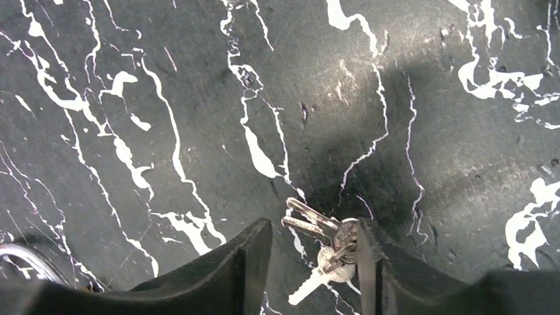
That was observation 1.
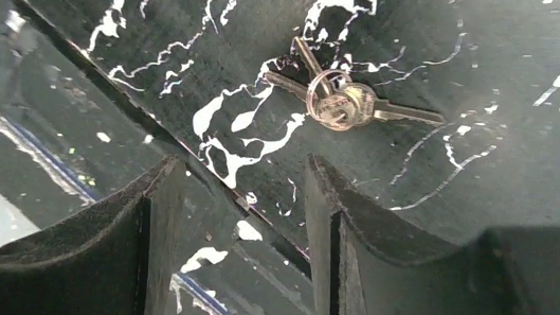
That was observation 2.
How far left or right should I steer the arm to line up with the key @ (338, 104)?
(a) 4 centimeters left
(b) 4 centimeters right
(b) 4 centimeters right
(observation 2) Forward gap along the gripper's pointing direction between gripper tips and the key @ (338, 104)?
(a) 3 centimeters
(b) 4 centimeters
(b) 4 centimeters
